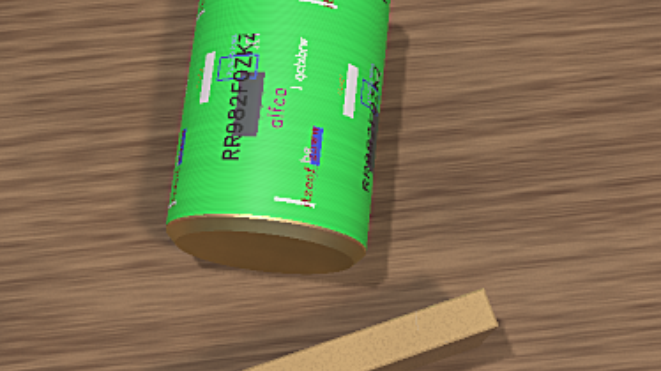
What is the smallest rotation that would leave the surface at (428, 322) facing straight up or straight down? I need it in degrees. 0
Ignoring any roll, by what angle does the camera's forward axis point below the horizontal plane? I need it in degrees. 74
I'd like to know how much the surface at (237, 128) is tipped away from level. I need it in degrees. 20
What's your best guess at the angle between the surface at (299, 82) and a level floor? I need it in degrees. 11
